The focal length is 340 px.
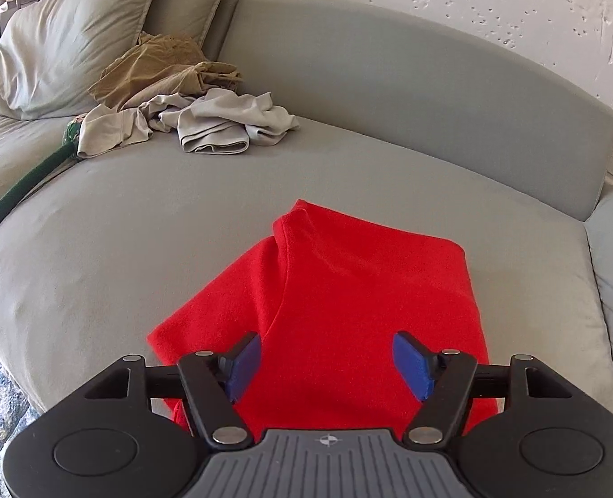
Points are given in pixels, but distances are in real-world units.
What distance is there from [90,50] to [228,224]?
0.555 m

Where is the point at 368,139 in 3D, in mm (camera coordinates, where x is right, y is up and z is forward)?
(102, 186, 536)

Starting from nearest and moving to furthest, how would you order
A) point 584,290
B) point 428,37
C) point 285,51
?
point 584,290, point 428,37, point 285,51

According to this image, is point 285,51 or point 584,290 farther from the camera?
point 285,51

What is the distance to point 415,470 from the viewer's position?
0.046m

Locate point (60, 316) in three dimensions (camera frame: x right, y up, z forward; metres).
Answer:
(-0.191, -0.050, 0.201)

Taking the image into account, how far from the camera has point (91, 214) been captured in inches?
11.83

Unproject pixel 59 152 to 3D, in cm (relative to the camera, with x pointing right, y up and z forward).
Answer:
(-38.5, 14.9, 39.3)

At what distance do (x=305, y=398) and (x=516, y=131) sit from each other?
565 millimetres

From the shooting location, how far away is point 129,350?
0.642 ft

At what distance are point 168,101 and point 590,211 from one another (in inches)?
30.71

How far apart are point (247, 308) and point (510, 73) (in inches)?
23.17

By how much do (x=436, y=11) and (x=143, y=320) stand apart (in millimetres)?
739

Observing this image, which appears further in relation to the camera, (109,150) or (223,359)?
(109,150)

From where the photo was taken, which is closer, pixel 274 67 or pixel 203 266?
pixel 203 266

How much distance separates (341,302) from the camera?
22.5 centimetres

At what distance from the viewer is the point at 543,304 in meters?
0.298

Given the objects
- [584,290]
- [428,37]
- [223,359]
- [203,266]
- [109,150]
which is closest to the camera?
[223,359]

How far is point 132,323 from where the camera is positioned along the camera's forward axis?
0.213m

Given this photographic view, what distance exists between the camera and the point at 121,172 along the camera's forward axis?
376 mm

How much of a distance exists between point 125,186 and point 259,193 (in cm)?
16.5

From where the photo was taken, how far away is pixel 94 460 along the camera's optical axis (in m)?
0.044

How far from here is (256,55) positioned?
0.609 meters
